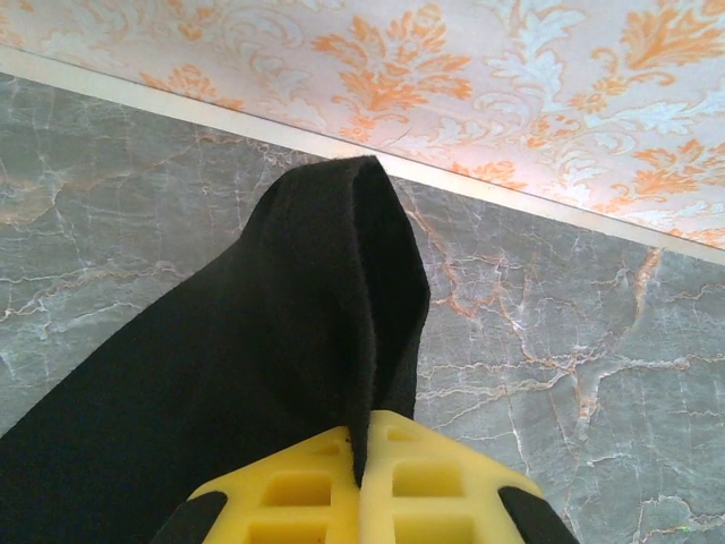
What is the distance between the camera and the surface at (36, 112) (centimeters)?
It's 15.4 centimeters away.
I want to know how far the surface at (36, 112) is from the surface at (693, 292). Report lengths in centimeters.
Around 30.6 centimeters.
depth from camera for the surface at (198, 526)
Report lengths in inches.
2.3 inches or so.
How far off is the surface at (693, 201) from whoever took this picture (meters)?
0.221 meters or so.
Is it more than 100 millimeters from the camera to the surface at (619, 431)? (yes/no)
Yes
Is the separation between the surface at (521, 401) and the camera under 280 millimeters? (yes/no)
Yes
